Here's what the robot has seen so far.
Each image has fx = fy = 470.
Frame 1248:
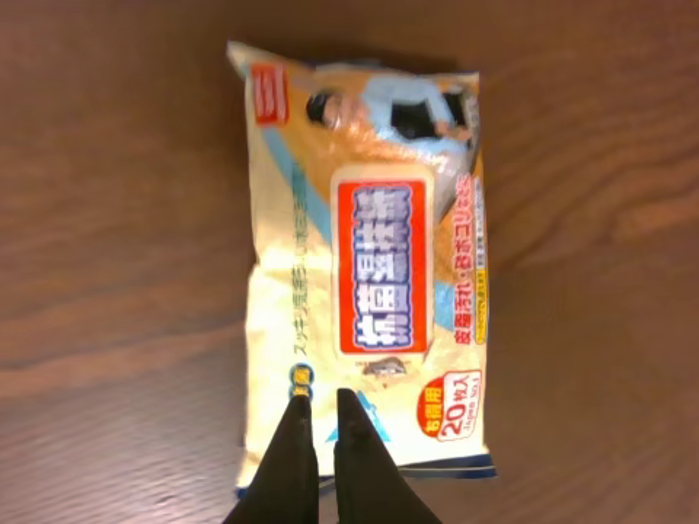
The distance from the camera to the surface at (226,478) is 24 centimetres.
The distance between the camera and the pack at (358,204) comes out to 22 centimetres.
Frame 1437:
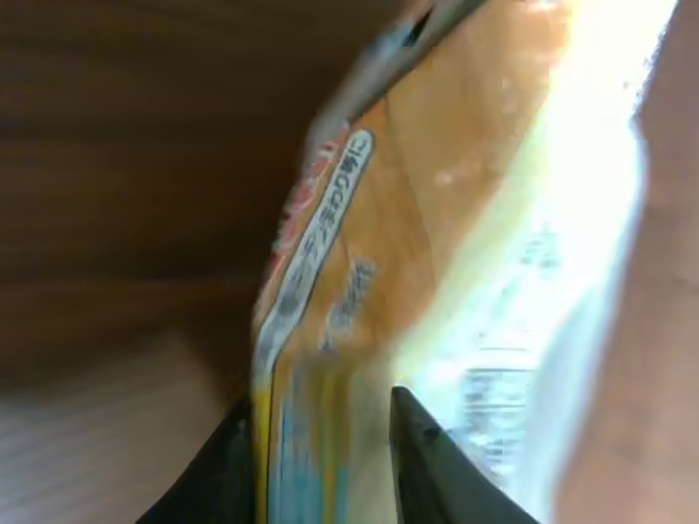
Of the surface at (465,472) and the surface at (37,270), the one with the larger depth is the surface at (37,270).
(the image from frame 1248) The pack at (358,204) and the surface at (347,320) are 5 centimetres apart.
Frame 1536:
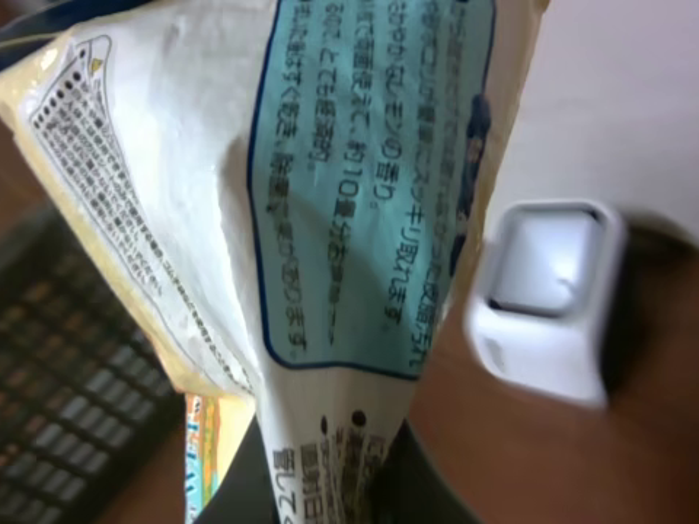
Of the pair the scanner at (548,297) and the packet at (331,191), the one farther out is the scanner.
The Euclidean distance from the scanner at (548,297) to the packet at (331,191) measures 29 centimetres.
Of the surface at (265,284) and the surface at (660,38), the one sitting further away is the surface at (660,38).
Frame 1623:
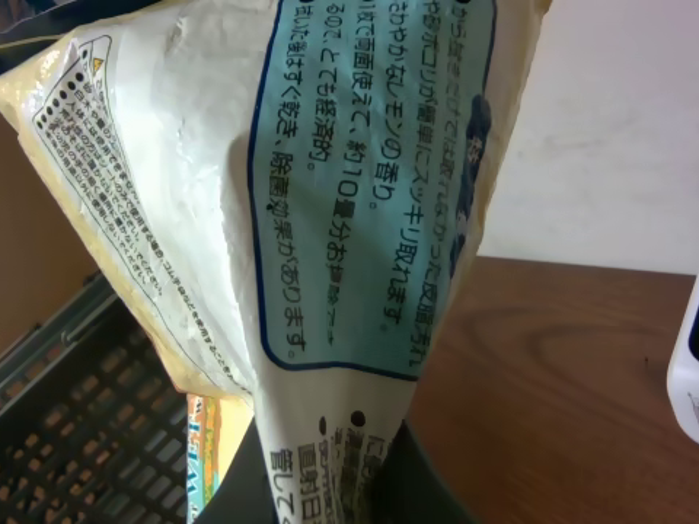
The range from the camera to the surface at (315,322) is 6 centimetres.
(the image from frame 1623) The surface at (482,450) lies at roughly 41 centimetres from the camera.
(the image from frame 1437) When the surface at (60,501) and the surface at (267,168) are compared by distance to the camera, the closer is the surface at (60,501).
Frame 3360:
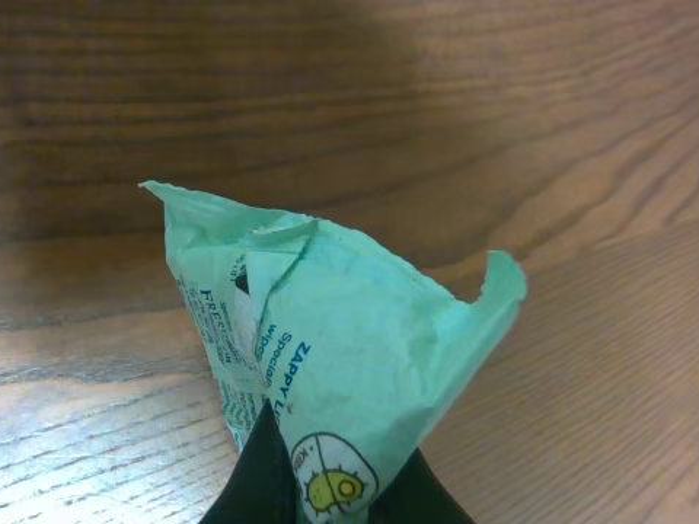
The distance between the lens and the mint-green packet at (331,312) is 7 centimetres.
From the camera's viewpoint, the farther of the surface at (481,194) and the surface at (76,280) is the surface at (481,194).
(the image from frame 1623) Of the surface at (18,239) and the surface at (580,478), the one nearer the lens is the surface at (580,478).
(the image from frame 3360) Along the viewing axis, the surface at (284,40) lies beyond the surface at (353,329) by 10 centimetres.
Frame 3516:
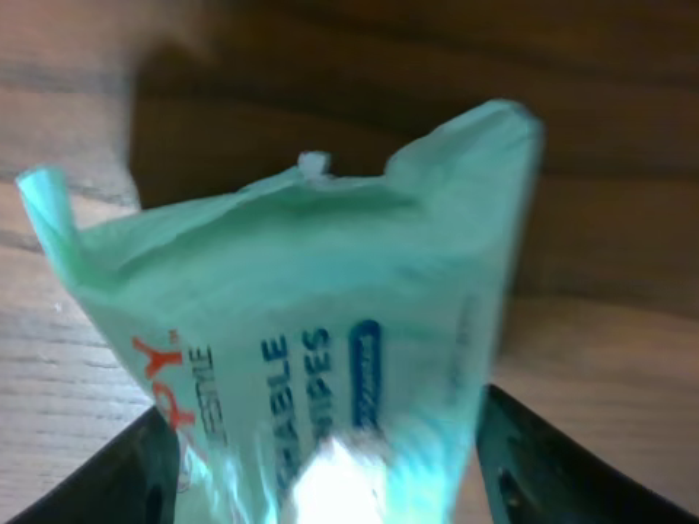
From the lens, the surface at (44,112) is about 8 centimetres away.
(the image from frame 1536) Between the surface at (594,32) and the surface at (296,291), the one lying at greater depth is the surface at (594,32).
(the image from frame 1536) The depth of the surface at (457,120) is 7 centimetres.
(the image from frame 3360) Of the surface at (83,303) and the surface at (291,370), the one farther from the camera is the surface at (83,303).
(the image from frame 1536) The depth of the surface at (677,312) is 35 centimetres.
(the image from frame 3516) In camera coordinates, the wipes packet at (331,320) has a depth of 8 centimetres.
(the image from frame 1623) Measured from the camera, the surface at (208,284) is 7 centimetres away.
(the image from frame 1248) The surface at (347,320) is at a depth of 22 centimetres.
